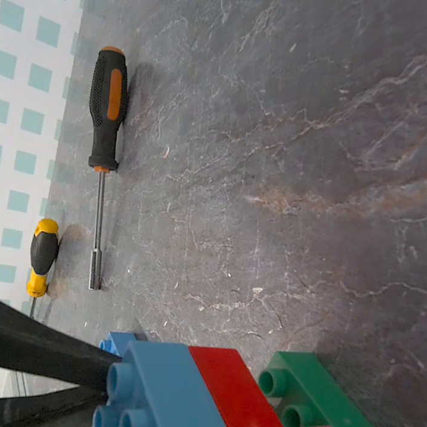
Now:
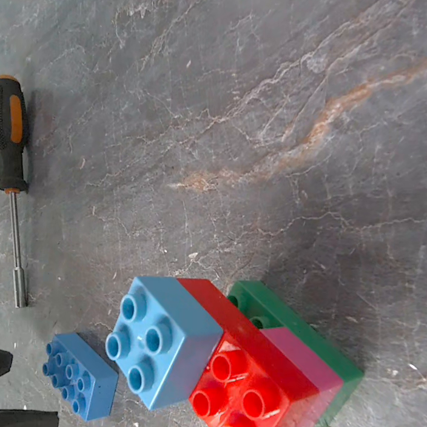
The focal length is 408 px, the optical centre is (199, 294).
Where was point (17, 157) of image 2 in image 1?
[110, 135]
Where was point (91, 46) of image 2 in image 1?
[194, 19]
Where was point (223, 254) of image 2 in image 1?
[291, 300]
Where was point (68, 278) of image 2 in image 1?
[136, 273]
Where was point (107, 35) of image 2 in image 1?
[211, 6]
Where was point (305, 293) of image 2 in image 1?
[387, 392]
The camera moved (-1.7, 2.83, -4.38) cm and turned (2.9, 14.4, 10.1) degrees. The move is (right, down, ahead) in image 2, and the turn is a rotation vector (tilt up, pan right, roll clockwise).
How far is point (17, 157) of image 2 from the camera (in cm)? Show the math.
In image 1: (110, 135)
Lens distortion: small, but non-square pixels can throw off triangulation
Depth ~ 37.3 cm
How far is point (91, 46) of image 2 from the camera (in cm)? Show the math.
In image 1: (194, 19)
Lens distortion: small, but non-square pixels can throw off triangulation
Depth ~ 30.8 cm
